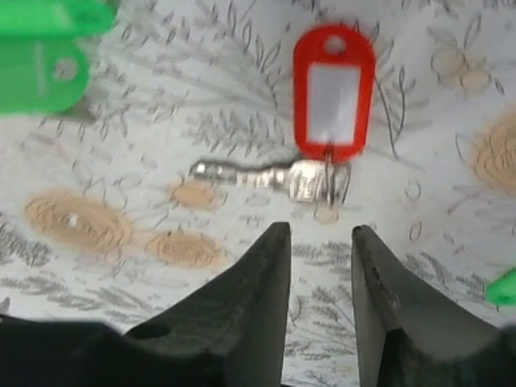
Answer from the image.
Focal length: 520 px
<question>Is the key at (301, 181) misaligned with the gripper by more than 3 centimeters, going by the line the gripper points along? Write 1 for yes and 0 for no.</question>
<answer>0</answer>
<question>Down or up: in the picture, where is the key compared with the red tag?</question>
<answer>down</answer>
